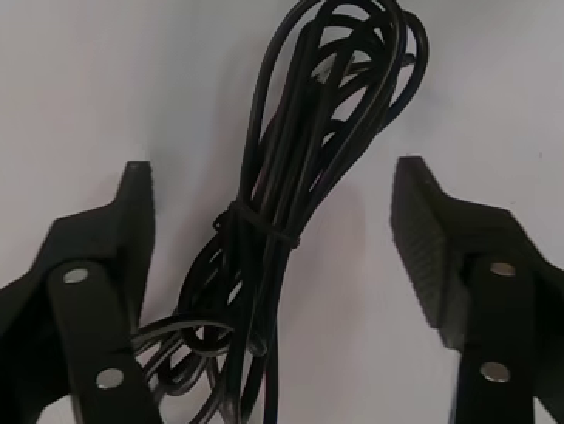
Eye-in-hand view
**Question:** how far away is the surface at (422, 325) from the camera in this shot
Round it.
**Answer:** 20 centimetres

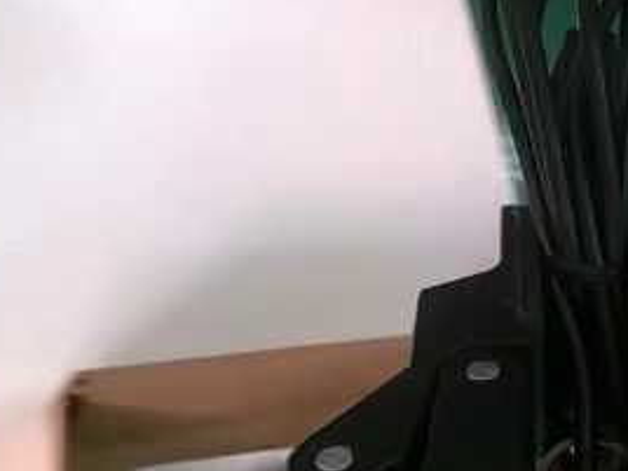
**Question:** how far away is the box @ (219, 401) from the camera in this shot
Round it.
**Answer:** 37 centimetres

